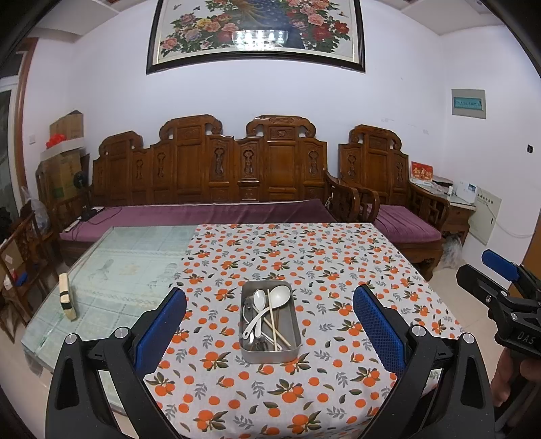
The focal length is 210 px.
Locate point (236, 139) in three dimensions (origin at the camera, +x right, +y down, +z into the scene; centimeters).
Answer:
(-25.6, -67.6, 144.9)

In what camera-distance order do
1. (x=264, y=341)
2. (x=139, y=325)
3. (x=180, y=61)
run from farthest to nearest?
(x=180, y=61) > (x=264, y=341) > (x=139, y=325)

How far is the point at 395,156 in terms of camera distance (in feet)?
4.912

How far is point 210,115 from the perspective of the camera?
136.5 centimetres

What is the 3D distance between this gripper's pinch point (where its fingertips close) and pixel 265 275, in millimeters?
508

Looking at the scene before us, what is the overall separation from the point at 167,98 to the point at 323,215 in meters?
1.526

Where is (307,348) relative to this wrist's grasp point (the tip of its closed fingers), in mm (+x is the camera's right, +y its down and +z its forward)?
(82, 226, 269)

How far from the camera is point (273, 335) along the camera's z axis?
428mm

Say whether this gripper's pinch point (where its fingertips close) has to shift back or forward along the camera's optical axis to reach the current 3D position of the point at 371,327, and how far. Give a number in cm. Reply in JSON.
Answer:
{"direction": "back", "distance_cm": 4.3}

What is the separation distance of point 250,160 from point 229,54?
3.009 feet

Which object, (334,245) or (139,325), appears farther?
(334,245)

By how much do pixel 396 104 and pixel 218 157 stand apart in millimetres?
1624

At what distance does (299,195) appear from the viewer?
1.553m

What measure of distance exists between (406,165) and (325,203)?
35.69 inches

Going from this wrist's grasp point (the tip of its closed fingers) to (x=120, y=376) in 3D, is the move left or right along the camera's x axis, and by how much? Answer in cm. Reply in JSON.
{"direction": "left", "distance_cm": 4.9}

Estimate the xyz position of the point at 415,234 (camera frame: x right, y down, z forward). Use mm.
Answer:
(909, 28, 1077)

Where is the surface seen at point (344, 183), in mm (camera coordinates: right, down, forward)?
(466, -292, 1233)

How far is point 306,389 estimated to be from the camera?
1.011 ft

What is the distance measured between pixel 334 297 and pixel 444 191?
175.3 cm

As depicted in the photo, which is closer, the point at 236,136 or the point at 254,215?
the point at 254,215

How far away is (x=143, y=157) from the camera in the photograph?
142.4 centimetres

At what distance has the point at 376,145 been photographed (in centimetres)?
147.5

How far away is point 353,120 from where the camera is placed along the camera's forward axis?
1.429 metres

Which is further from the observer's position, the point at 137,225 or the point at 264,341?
the point at 137,225

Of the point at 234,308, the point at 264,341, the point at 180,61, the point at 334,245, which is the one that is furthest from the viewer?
the point at 180,61

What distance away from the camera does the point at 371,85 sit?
1287 mm

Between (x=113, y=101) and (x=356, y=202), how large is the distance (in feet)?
7.031
